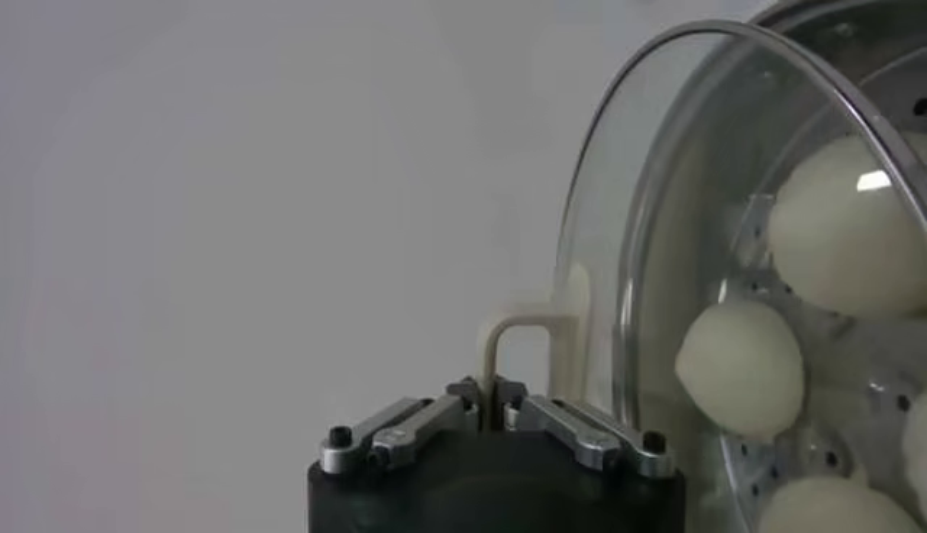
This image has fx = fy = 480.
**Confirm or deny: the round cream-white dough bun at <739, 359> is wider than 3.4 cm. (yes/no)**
yes

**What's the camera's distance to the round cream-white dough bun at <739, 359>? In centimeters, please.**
25.7

